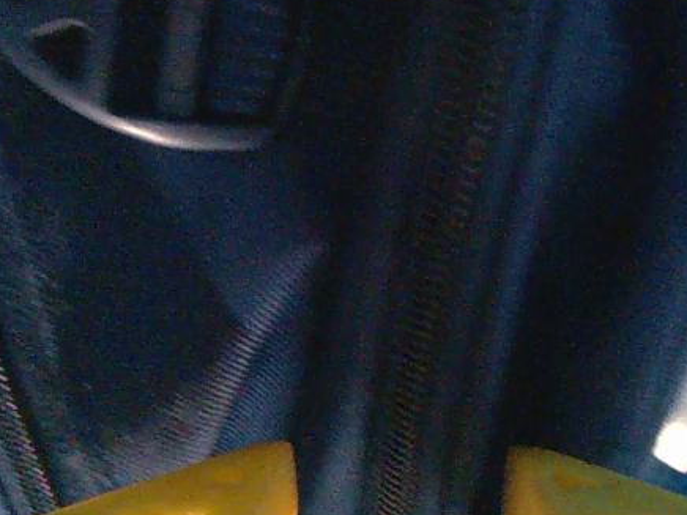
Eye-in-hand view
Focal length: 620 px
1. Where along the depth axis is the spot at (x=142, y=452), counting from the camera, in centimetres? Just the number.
12.1
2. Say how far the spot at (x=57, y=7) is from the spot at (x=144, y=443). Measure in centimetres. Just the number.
7.8
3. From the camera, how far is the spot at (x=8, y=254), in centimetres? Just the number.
10.3
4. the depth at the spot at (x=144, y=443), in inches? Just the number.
4.7
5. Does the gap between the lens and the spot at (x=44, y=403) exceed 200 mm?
no
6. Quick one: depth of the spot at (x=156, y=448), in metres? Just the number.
0.121
